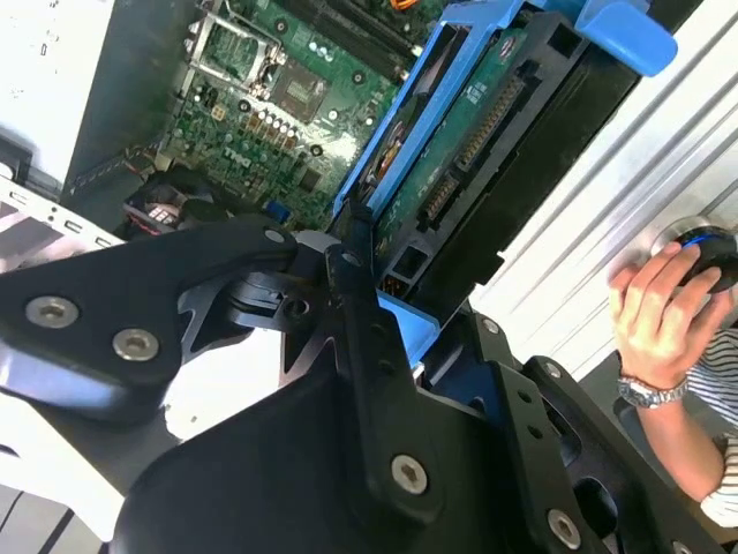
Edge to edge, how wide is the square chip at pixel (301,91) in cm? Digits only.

4.2

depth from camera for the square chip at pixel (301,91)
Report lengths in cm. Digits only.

39.9

